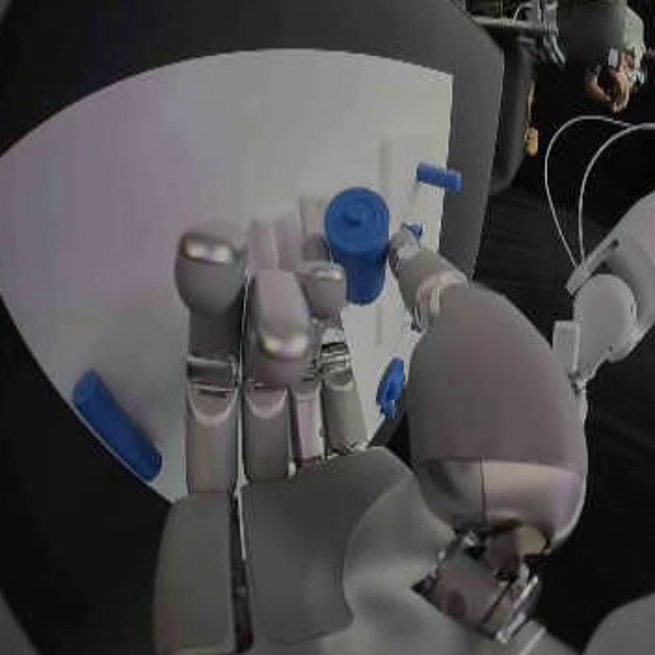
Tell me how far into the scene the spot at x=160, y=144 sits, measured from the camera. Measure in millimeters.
Around 78 mm.
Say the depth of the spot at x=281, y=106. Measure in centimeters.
About 10.8 cm.
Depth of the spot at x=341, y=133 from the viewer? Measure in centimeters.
The spot at x=341, y=133 sits about 14.0 cm away.
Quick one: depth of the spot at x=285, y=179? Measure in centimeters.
It's about 12.7 cm away.
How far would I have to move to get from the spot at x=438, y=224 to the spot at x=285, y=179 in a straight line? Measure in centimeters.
roughly 25.4 cm
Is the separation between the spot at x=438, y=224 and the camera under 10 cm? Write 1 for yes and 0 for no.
0
